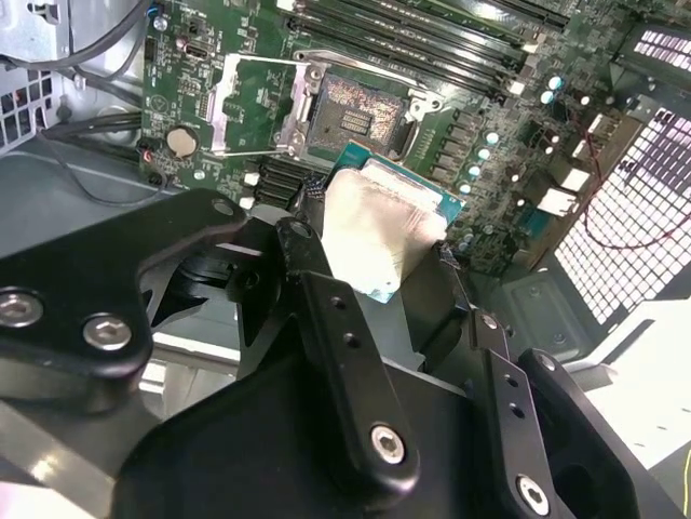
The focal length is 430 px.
I'm trying to tell which is farther from the camera, the spot at column 243, row 300 or the cpu cover located at column 255, row 103.
cpu cover located at column 255, row 103

How far is the spot at column 208, row 267 from where the picture was taken in millimeters?
101

Camera-to-spot at column 603, row 278 range in millimeters?
258

Find the depth of the spot at column 178, row 78. In millimeters, please.
281

Guess how far the spot at column 586, row 114 is from the lens. In millimeters, please.
280

